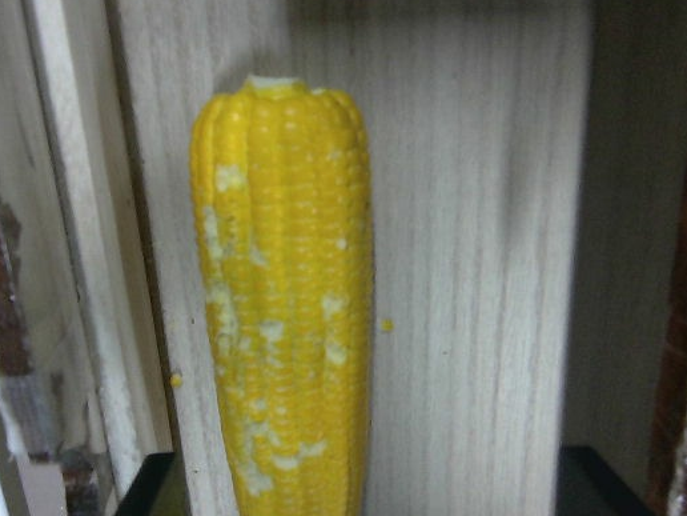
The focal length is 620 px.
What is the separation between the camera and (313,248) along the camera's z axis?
0.564 feet

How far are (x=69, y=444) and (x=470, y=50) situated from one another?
6.53 inches

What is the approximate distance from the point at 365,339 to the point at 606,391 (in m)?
0.112

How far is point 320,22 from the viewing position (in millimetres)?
196

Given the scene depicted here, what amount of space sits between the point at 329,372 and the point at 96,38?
11.7 cm

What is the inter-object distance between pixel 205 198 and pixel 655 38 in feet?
0.499

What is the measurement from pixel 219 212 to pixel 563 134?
12.1 cm

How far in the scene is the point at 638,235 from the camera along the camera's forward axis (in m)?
0.224

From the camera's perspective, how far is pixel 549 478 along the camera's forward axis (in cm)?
25.8

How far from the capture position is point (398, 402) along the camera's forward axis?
24.4 centimetres

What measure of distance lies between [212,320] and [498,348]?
11.2 centimetres

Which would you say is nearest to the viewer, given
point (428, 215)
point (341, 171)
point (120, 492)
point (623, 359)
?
point (341, 171)

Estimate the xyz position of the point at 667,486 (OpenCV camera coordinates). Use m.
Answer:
(0.079, 0.056, 0.155)

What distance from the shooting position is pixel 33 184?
14.3 cm

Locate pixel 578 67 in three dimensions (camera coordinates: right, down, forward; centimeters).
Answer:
(7.7, -6.2, 20.4)

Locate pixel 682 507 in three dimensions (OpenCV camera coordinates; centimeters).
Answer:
(8.2, 6.1, 15.5)

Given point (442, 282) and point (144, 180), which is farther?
point (442, 282)

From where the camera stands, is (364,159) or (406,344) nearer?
(364,159)

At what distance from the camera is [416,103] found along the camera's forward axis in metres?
0.206

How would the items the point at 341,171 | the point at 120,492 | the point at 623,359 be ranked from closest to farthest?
the point at 341,171 < the point at 120,492 < the point at 623,359

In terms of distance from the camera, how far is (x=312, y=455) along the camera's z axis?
197 millimetres

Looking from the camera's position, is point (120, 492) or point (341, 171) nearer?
point (341, 171)

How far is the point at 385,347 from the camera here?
0.236 m
